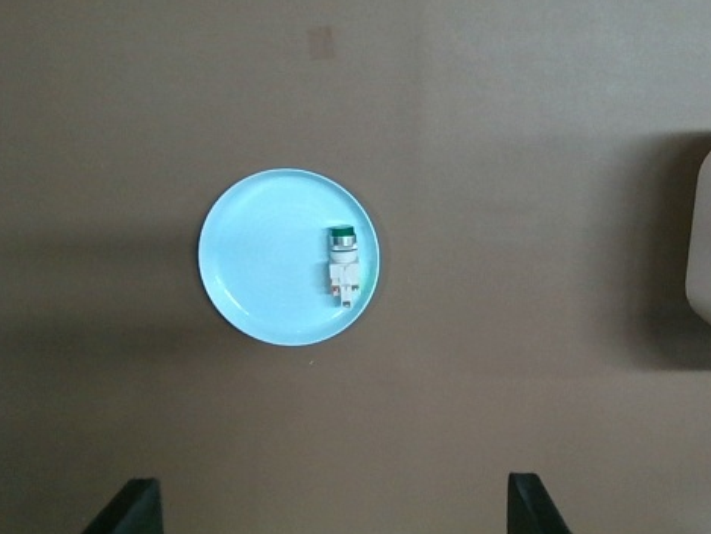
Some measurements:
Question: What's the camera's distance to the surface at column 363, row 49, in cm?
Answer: Roughly 56.9 centimeters

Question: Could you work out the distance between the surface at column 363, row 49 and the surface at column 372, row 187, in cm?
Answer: Roughly 13.4 centimeters

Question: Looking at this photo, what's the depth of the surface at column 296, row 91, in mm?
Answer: Roughly 580 millimeters

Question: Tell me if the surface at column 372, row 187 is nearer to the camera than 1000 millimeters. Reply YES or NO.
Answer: YES

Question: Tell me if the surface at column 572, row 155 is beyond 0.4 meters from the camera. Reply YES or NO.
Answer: YES

